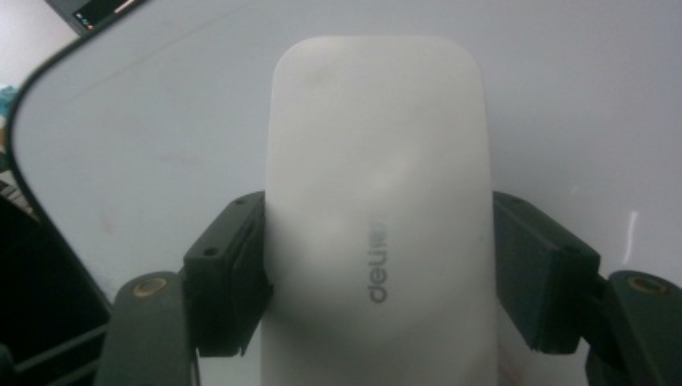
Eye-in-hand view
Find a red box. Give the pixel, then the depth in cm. Not in this picture.
From this vantage point, how far off is the spot at [208, 277]? 6.8 cm.
depth from camera for the white Deli whiteboard eraser located at [378, 209] 9.1 cm.
